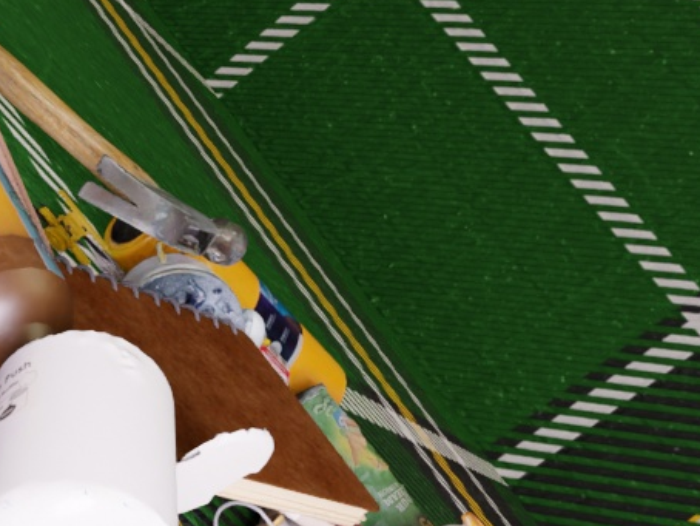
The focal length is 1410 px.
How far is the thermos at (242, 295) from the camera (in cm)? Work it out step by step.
Edge pixels: (106, 228), (347, 384)
Real size across the view ≈ 22.2 cm
Size in the image = √((347 - 106)² + (384 - 228)²) = 287 px
Distance = focal length · real size / size in the image = 1410 · 22.2 / 287 = 109.1 cm
